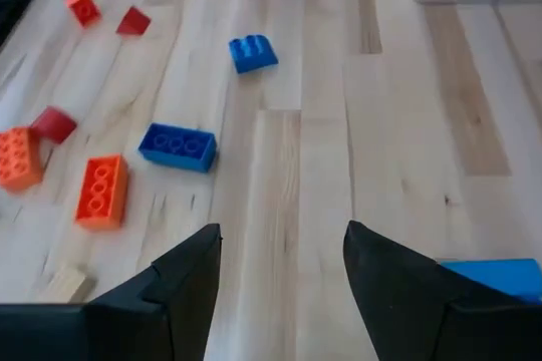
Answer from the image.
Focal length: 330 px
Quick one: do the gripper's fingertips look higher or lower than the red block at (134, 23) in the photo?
Lower.
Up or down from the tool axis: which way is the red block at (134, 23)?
Up.
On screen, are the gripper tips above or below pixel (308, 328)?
Above.
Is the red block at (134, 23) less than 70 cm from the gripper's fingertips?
Yes.
